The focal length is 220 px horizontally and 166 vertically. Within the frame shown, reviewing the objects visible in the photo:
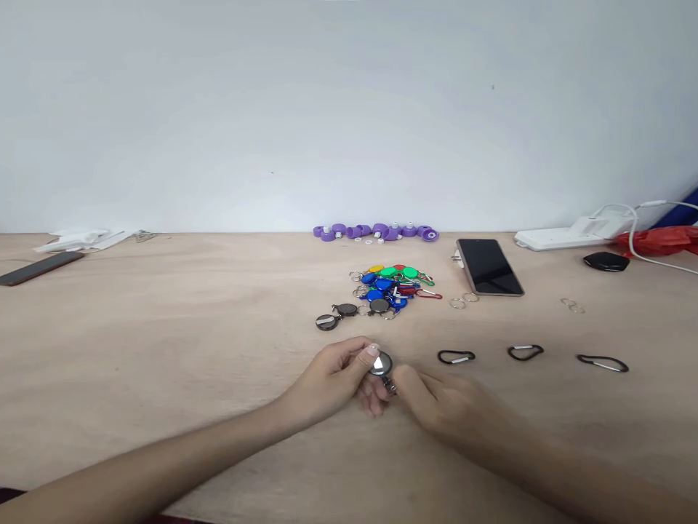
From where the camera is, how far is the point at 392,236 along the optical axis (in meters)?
0.566

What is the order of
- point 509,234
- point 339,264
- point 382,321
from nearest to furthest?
point 382,321 → point 339,264 → point 509,234

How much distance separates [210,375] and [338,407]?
0.188 m

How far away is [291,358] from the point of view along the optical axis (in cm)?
30.4

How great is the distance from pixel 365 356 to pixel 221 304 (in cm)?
29.2

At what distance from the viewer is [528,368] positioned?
11.32 inches

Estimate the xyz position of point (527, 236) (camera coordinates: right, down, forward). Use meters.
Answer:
(0.405, -0.076, 0.528)

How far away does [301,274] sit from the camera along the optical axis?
46.1 centimetres

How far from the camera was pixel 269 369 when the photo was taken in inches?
11.45

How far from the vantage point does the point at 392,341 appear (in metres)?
0.324

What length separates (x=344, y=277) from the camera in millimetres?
448

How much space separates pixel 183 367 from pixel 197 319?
0.097 meters

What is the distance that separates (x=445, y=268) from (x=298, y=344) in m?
0.333

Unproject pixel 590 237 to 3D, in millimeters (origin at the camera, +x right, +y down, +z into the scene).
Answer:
(544, -75, 529)

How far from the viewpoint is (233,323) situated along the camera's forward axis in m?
0.361

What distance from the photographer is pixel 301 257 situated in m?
0.525

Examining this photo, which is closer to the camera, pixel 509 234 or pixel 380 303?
pixel 380 303

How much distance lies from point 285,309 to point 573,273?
544mm

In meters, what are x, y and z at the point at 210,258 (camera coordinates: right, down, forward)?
(-0.338, -0.011, 0.534)

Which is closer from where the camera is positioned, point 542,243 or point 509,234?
point 542,243

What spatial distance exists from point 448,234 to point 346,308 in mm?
415

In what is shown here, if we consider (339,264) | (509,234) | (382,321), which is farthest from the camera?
(509,234)

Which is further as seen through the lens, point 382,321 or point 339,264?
point 339,264
